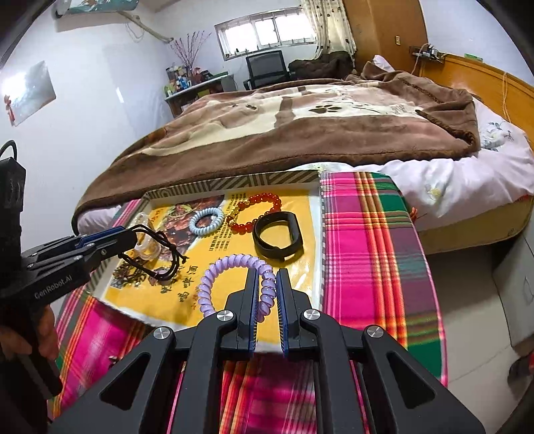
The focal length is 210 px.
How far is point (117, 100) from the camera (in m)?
1.207
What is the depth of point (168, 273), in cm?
23.4
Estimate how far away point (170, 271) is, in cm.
23.5
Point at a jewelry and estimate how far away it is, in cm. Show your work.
Position in the image: (264, 196)
Opposite edges: (230, 228), (275, 194)
Size in pixels = √((275 − 230)² + (228 − 194)²) = 56 px
Actual size ≈ 8.1 cm
Distance = focal length × actual size / size in pixels = 210 × 8.1 / 56 = 30.4 cm
